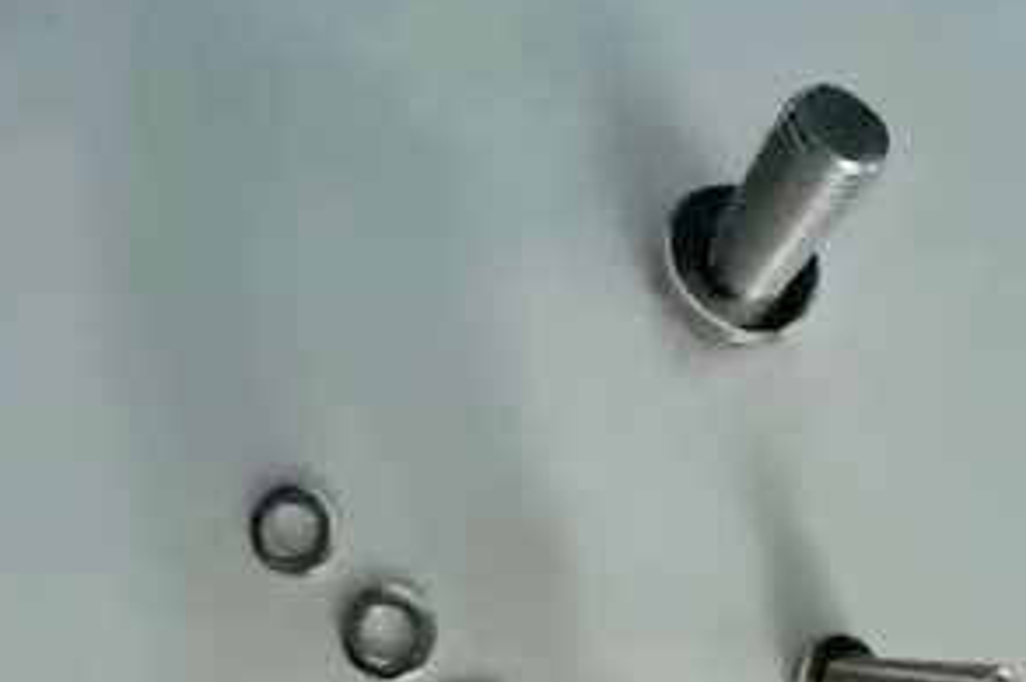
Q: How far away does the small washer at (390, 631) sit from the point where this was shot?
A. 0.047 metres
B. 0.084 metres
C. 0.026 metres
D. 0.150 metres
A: D
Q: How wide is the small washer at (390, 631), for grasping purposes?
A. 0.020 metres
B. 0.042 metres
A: A
